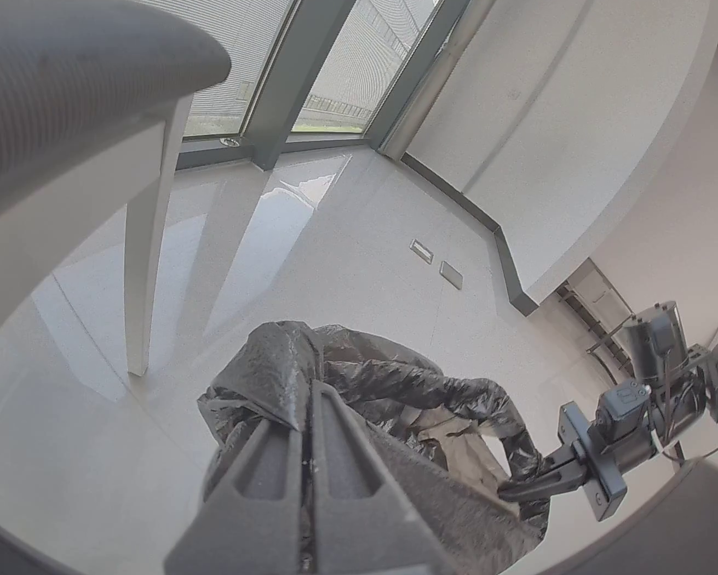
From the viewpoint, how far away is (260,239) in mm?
700

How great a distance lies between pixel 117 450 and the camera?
0.269 meters

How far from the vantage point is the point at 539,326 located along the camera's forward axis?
1.525 metres

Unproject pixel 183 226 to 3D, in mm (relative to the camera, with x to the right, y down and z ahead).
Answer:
(-407, -134, 564)

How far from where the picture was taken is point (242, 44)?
0.593m

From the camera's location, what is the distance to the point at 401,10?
1.152 meters

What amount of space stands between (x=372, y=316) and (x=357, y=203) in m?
0.618

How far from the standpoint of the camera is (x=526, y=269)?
1545 millimetres

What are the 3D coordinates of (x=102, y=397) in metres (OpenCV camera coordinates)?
(-0.349, 0.175, 0.291)

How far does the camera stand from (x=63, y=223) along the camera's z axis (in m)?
0.075

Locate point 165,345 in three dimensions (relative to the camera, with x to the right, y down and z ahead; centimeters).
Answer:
(-31.2, 10.8, 39.9)

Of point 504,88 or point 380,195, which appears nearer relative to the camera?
point 380,195

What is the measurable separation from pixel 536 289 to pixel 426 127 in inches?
62.12

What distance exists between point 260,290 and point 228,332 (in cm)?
13.6

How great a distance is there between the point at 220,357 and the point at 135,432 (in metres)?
0.189

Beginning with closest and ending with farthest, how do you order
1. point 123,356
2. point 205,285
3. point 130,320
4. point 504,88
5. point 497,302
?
point 130,320
point 123,356
point 205,285
point 497,302
point 504,88

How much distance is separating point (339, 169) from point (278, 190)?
567mm

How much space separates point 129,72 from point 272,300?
0.572 m

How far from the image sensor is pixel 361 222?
1103mm

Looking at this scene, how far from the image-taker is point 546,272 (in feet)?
4.414

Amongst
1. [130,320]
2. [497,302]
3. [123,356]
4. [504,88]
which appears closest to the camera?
[130,320]

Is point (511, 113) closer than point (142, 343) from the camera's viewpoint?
No

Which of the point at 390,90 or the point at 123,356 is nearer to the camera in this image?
the point at 123,356
